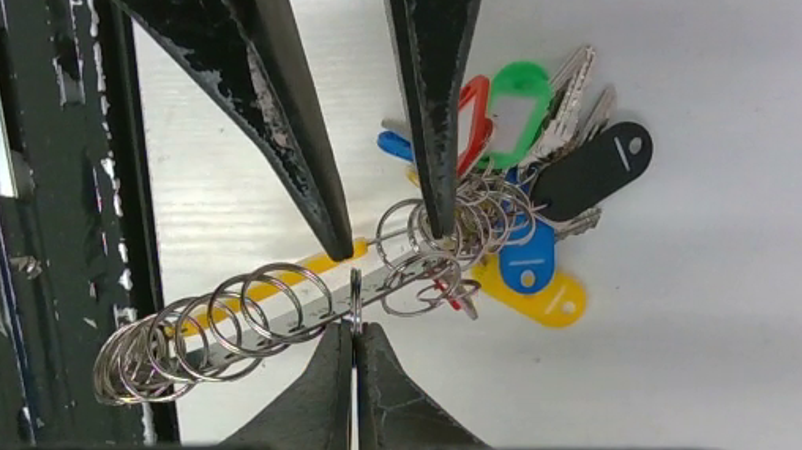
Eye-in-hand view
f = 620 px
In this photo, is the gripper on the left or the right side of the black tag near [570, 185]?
Left
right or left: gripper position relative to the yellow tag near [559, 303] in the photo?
Left
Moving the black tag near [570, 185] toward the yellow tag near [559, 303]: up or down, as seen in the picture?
Down
